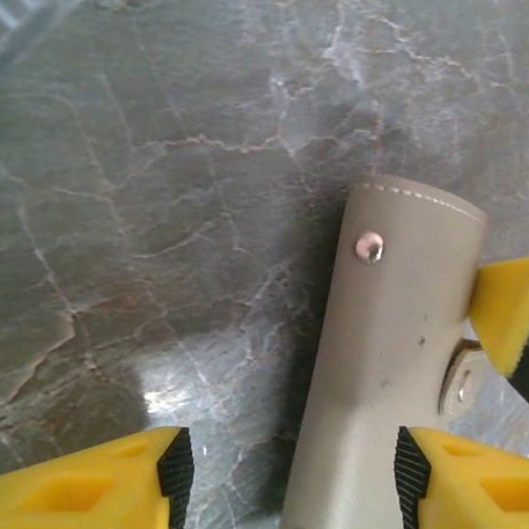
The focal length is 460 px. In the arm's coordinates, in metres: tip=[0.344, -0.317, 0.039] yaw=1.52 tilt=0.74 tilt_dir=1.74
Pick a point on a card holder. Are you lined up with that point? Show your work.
Card holder: pixel (398, 382)
Where the gripper would land if it went straight down: (227, 400)
Offset right in the picture ≈ 0.032 m
Offset up in the picture ≈ 0.004 m
Picture right, in the arm's axes = (cos(yaw), sin(yaw)) = (cos(1.52), sin(1.52)) = (0.051, 0.999)
Picture up, in the arm's axes = (-sin(yaw), cos(yaw)) = (-0.999, 0.051)
Move = offset right × picture right + offset up × picture up = 0.032 × (0.051, 0.999) + 0.004 × (-0.999, 0.051) = (-0.002, 0.032) m
New position = tip + move = (0.344, -0.317) + (-0.002, 0.032) = (0.342, -0.285) m
Length of the move = √((-0.002)² + 0.032²) = 0.032 m
Lined up (within 0.02 m)? 0.032 ≥ 0.02, so no
